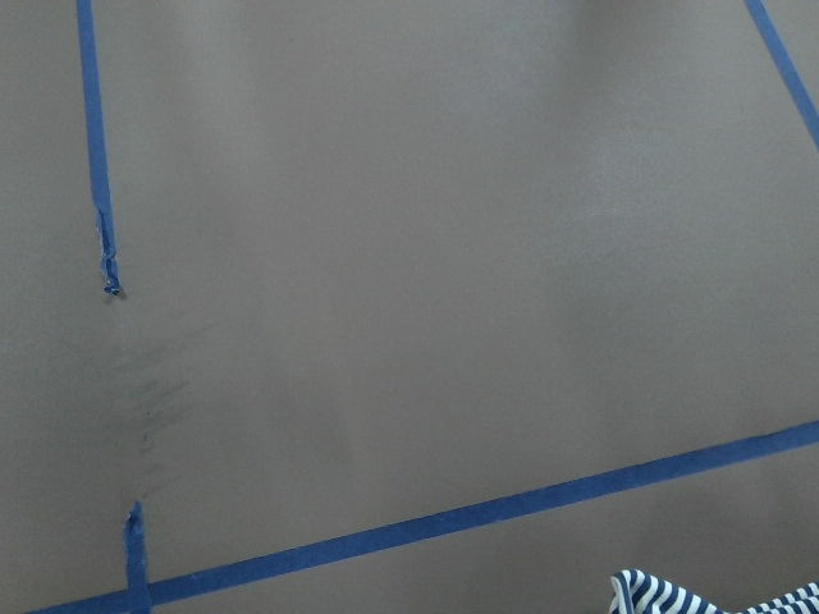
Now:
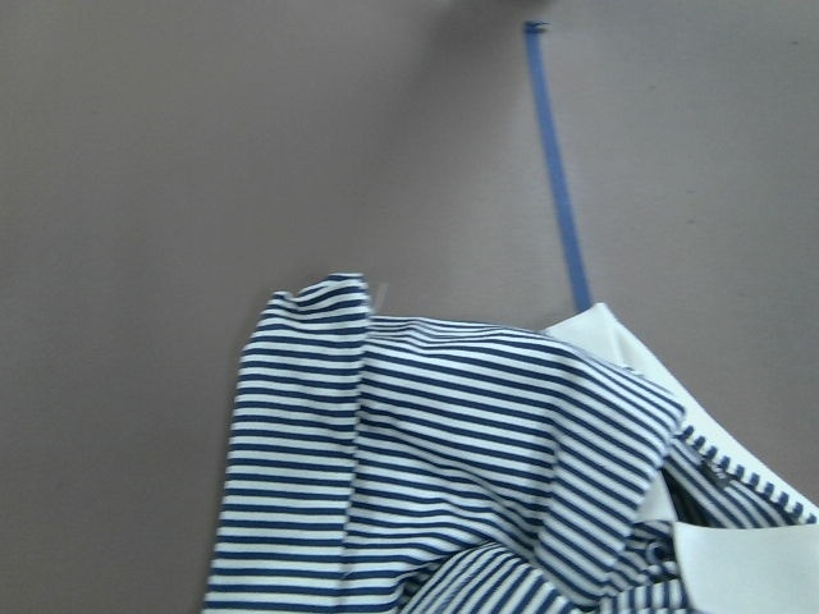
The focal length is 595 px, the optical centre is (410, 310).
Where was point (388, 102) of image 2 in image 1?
out of view
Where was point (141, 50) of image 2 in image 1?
out of view
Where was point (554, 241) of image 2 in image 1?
[784, 95]
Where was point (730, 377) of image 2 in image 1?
out of view
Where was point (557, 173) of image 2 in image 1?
[769, 28]
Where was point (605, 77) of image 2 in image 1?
out of view
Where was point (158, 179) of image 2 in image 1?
[379, 95]
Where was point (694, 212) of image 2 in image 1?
out of view
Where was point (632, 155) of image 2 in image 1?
out of view
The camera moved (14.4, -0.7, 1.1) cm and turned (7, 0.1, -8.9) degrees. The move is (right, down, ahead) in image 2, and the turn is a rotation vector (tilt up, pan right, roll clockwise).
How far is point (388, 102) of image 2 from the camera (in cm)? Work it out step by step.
Match in image 1: out of view, so can't triangulate
Estimated depth ≈ 37.4 cm
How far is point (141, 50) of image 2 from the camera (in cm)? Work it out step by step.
Match in image 1: out of view, so can't triangulate
Estimated depth ≈ 38.5 cm
